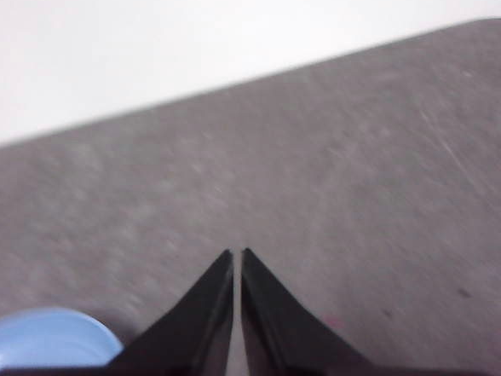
Q1. L/R offset to the blue plate at pixel (37, 342) from the tips? (in cm) Positive means right.
A1. -15.2

Q2. How much higher or lower than the tool line is the blue plate at pixel (37, 342), as seen by the wrist camera? (in cm) Use signs: + is up.
A2. -15.7

Q3. How far must you still advance to be level with the blue plate at pixel (37, 342)? (in cm)
A3. 12.3

